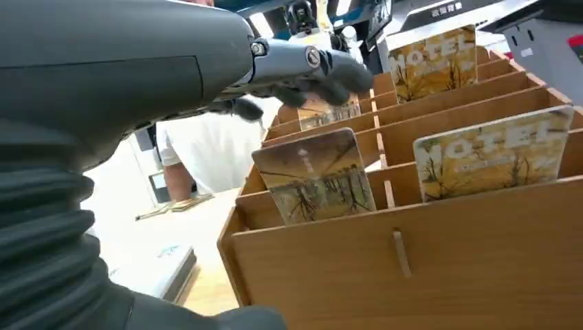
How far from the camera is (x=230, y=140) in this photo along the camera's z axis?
0.824 m

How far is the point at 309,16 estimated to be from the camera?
6.968ft

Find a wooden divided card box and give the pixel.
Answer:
[440,269]

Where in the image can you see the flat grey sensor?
(161, 269)

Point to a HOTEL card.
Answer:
(491,155)

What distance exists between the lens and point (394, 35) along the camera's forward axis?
6.519 m

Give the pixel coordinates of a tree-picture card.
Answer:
[315, 176]
